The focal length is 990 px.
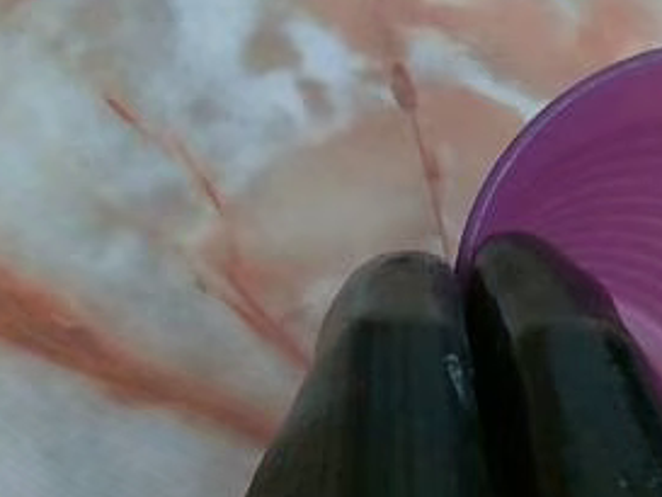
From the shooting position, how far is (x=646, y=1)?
0.24 meters

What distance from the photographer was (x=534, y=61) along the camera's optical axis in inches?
8.98

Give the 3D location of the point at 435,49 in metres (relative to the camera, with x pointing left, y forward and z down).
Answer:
(-0.024, 0.224, -0.046)

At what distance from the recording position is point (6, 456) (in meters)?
0.17

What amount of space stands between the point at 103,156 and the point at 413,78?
70 mm

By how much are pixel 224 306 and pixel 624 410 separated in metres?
0.13

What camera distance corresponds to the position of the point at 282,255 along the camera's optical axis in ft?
0.64

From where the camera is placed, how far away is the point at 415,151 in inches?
8.28

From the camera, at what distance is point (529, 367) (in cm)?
7.1

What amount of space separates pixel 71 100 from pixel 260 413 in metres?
0.07

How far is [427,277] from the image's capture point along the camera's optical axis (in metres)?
0.09

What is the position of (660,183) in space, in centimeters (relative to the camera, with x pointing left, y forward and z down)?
(-5.0, 14.4, -1.0)

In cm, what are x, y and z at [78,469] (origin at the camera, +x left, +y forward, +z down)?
(4.2, 16.9, 3.7)

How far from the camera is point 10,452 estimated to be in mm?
168

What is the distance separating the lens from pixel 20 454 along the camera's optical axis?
0.551 ft

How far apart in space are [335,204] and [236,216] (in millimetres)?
20

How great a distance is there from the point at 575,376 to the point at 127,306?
127 mm
